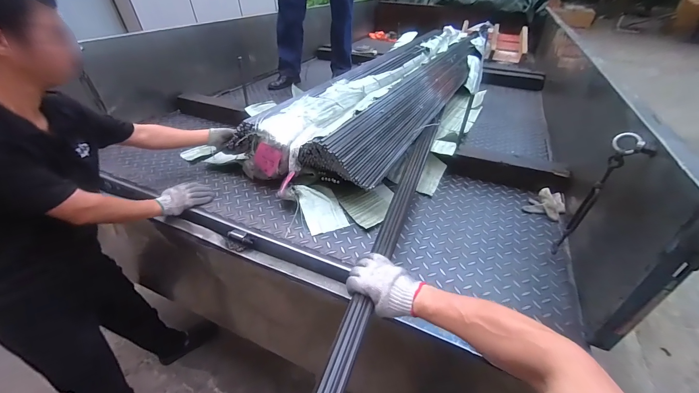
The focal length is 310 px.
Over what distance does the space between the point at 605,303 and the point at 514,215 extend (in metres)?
0.416

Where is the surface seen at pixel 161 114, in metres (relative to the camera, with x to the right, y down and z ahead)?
(-0.948, -0.413, 1.544)

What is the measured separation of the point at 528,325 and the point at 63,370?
4.012 ft

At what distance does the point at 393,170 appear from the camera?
3.872ft

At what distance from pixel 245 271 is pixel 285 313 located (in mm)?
170

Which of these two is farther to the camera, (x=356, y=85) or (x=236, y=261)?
(x=356, y=85)

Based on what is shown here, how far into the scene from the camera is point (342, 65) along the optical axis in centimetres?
199.0

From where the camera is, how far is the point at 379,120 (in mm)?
1147

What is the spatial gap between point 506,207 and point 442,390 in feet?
1.999

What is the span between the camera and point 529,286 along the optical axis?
2.579 ft

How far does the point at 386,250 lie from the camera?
2.240 ft

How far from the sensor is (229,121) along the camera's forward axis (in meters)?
1.495

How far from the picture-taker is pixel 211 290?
1047mm

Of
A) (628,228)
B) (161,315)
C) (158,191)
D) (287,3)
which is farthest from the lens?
(287,3)

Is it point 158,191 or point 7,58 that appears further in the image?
point 158,191

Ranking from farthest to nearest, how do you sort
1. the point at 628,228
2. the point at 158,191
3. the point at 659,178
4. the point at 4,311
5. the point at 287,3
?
1. the point at 287,3
2. the point at 158,191
3. the point at 4,311
4. the point at 628,228
5. the point at 659,178

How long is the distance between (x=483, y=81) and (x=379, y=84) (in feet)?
3.435

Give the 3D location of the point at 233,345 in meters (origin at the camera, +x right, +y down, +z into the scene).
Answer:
(-0.538, 0.691, 1.420)

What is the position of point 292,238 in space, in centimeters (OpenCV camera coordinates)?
(-16.4, 12.2, 88.8)

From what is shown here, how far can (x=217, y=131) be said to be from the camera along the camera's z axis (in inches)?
42.83

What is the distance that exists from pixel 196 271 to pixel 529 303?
985 millimetres

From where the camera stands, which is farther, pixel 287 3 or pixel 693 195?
pixel 287 3

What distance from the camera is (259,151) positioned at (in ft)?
3.274
